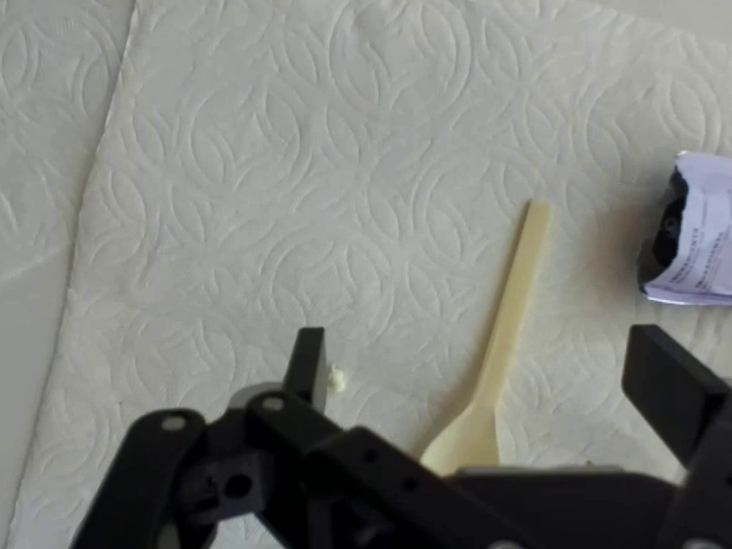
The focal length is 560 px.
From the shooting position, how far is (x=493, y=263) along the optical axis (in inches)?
9.40

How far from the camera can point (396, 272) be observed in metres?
0.241

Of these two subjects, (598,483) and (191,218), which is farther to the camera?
(191,218)

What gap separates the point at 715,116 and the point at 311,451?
0.222 metres

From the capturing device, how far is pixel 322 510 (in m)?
0.096

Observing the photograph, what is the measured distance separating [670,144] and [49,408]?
29.6 cm

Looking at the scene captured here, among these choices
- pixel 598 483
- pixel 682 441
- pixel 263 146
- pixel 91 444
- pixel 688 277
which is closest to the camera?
pixel 598 483

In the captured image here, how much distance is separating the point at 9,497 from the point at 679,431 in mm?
288

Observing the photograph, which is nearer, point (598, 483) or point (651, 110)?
point (598, 483)

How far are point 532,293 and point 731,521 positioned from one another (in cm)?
16.9

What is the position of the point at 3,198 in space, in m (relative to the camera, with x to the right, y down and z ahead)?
(-0.160, -0.033, 0.249)

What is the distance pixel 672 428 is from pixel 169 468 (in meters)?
0.115

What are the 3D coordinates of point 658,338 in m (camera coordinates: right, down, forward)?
(0.076, 0.017, 0.144)

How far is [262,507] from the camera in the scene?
0.382ft

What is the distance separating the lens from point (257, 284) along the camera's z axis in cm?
24.5

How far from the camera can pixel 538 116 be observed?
0.754 ft

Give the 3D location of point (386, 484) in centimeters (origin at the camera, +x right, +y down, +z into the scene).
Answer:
(0.3, 3.2, 8.4)

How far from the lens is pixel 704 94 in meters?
0.225

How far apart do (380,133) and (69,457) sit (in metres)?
0.206

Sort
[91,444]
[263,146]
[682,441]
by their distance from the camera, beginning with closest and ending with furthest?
1. [682,441]
2. [263,146]
3. [91,444]

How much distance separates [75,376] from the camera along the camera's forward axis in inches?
10.10

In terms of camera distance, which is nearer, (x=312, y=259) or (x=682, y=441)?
(x=682, y=441)

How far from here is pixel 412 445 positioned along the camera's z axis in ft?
0.823
